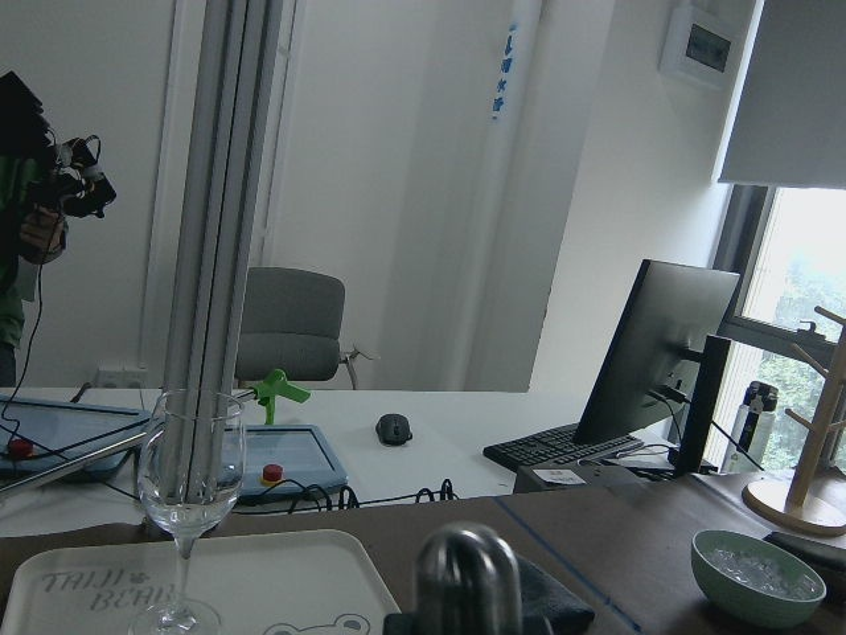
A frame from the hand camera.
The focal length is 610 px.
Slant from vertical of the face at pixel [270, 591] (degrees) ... 89
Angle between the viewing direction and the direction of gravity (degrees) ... 78
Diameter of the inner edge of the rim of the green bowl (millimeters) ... 128
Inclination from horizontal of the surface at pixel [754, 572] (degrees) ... 6
